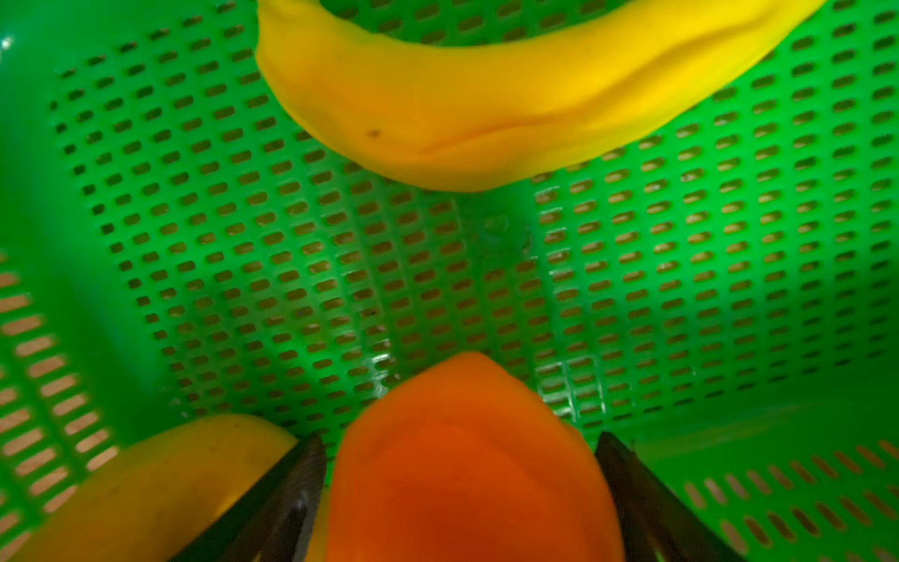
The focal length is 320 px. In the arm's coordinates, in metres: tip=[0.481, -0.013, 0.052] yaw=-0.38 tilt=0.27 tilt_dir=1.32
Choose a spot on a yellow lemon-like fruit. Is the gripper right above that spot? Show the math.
Yellow lemon-like fruit: pixel (160, 485)
Spot straight below the gripper: (456, 388)
Gap right in the image ~ -0.094 m
Gap up in the image ~ -0.014 m
Image right, in the arm's axes = (cos(yaw), sin(yaw)) = (cos(-0.38), sin(-0.38)) = (0.929, -0.371)
Image up, in the arm's axes = (-sin(yaw), cos(yaw)) = (0.371, 0.929)
Move = gap right * image right + gap up * image up = -0.094 * (0.929, -0.371) + (-0.014) * (0.371, 0.929) = (-0.093, 0.022) m
Target = tip + move = (0.481, -0.013) + (-0.093, 0.022) = (0.388, 0.009) m
Length of the move = sqrt((-0.093)**2 + 0.022**2) = 0.096 m
Lined up (within 0.02 m)? 0.096 >= 0.02, so no
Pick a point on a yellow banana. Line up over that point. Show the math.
Yellow banana: pixel (485, 111)
Spot straight below the gripper: (456, 388)
Gap right in the image ~ 0.007 m
Gap up in the image ~ 0.089 m
Image right, in the arm's axes = (cos(yaw), sin(yaw)) = (cos(-0.38), sin(-0.38)) = (0.929, -0.371)
Image up, in the arm's axes = (-sin(yaw), cos(yaw)) = (0.371, 0.929)
Move = gap right * image right + gap up * image up = 0.007 * (0.929, -0.371) + 0.089 * (0.371, 0.929) = (0.040, 0.080) m
Target = tip + move = (0.481, -0.013) + (0.040, 0.080) = (0.521, 0.067) m
Length of the move = sqrt(0.040**2 + 0.080**2) = 0.089 m
Lined up before moving (within 0.02 m)? 0.089 >= 0.02, so no
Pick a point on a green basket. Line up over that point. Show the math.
Green basket: pixel (291, 244)
Spot straight below the gripper: (456, 388)
Gap right in the image ~ -0.061 m
Gap up in the image ~ 0.054 m
Image right, in the arm's axes = (cos(yaw), sin(yaw)) = (cos(-0.38), sin(-0.38)) = (0.929, -0.371)
Image up, in the arm's axes = (-sin(yaw), cos(yaw)) = (0.371, 0.929)
Move = gap right * image right + gap up * image up = -0.061 * (0.929, -0.371) + 0.054 * (0.371, 0.929) = (-0.037, 0.073) m
Target = tip + move = (0.481, -0.013) + (-0.037, 0.073) = (0.444, 0.060) m
Length of the move = sqrt((-0.037)**2 + 0.073**2) = 0.082 m
Lined up before moving (within 0.02 m)? 0.082 >= 0.02, so no
